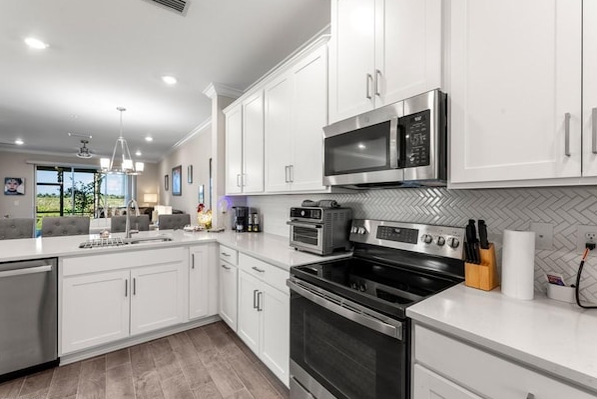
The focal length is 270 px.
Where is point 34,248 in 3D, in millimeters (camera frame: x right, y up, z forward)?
(-2033, -376, 2099)

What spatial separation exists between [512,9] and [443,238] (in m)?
0.98

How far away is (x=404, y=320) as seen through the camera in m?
0.98

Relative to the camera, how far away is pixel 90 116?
4607mm

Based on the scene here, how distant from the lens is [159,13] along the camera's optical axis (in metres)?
2.05

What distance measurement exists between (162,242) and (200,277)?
1.63ft

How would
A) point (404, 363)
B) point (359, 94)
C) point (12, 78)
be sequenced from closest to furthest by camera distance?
point (404, 363) < point (359, 94) < point (12, 78)

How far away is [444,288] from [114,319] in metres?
2.44

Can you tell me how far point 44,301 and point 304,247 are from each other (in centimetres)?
190

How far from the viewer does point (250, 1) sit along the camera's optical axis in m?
1.90

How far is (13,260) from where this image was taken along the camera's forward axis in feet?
6.08

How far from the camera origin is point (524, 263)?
41.7 inches

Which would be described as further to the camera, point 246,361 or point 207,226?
point 207,226

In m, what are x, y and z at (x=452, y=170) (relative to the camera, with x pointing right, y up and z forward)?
(0.67, 0.13, 1.17)

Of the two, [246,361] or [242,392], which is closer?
[242,392]

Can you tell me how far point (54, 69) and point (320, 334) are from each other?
12.4ft

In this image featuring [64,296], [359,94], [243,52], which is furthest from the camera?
[243,52]

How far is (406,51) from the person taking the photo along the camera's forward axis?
4.30 ft

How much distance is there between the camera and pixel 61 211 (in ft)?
28.3

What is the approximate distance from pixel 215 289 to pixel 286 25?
2.47 metres

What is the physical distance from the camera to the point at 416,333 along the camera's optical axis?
96 cm

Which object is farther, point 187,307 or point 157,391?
point 187,307

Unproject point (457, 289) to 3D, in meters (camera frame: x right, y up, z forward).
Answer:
(0.70, -0.39, 1.19)
